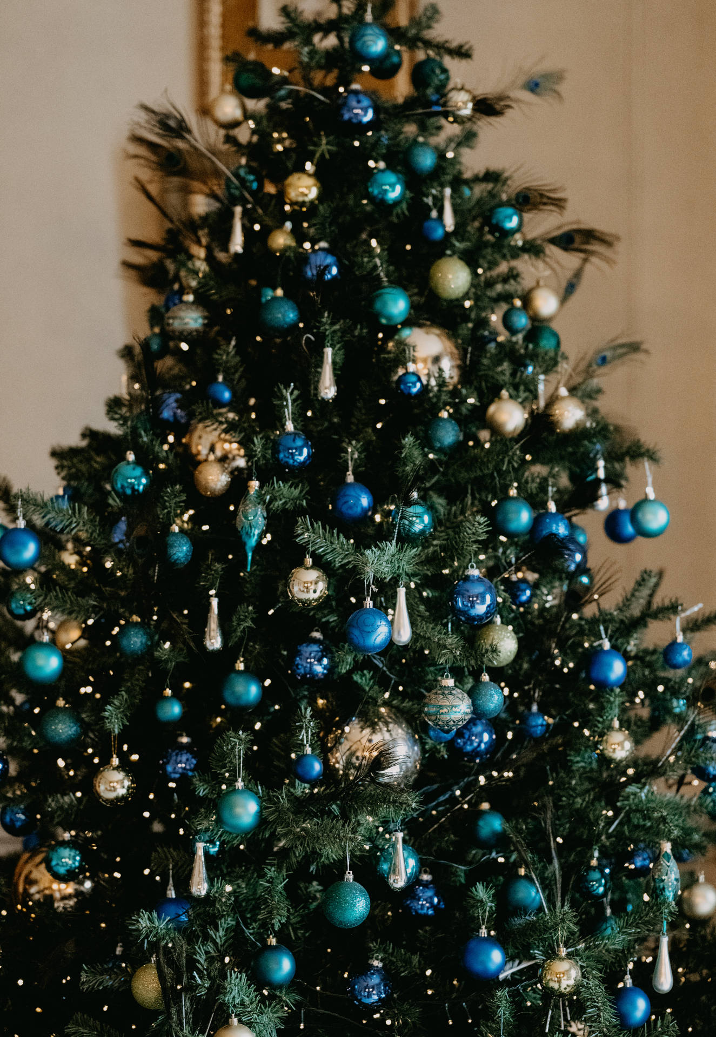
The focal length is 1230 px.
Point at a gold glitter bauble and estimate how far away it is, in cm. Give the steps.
Position in the image: (373, 742)
Endpoints: (327, 739), (419, 754)
Size in pixels = √((419 - 327)² + (754 - 739)²) = 93 px
True size ≈ 14.0 cm
Distance from the camera = focal length · true size / size in pixels = 1230 · 14.0 / 93 = 185.2 cm
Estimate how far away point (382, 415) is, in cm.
197.5
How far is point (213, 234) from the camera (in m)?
2.200
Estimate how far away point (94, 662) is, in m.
1.946
